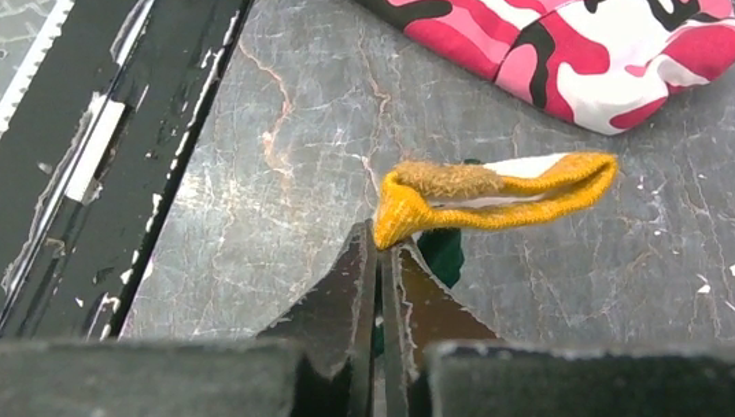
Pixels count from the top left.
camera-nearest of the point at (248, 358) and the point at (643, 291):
the point at (248, 358)
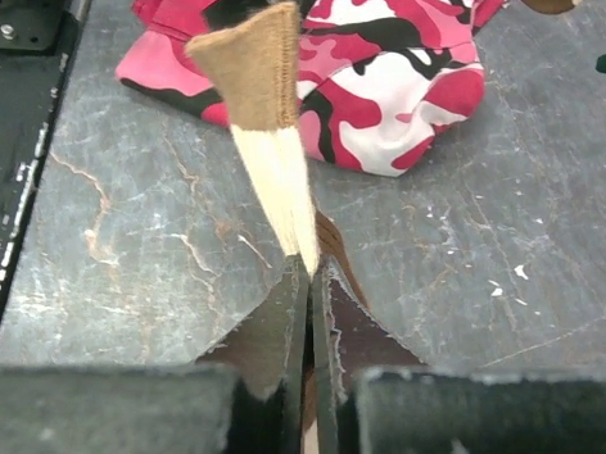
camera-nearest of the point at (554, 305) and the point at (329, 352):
the point at (329, 352)
